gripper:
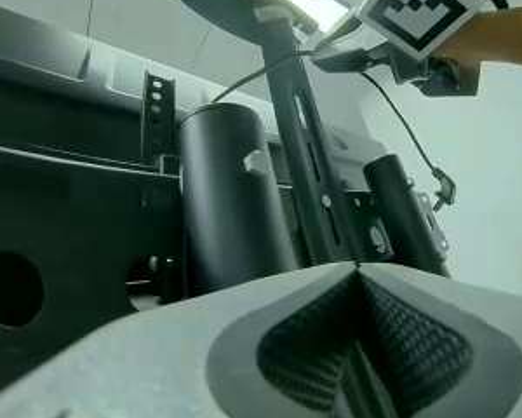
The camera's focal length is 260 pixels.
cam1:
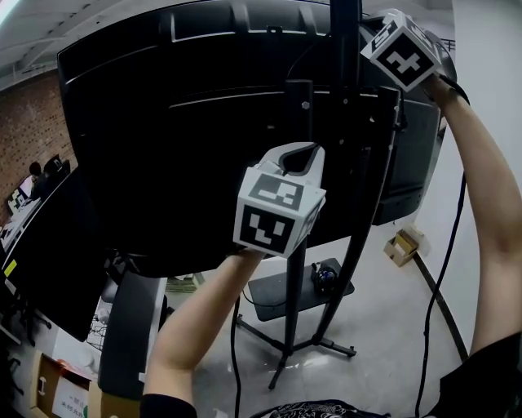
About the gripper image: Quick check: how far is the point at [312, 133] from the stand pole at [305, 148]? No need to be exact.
3 cm.

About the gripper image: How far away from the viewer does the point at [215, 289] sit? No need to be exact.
12 cm.

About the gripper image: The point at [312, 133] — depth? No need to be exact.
26 cm.

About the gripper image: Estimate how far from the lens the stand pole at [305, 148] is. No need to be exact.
24 cm.

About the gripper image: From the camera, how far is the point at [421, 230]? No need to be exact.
25 cm.

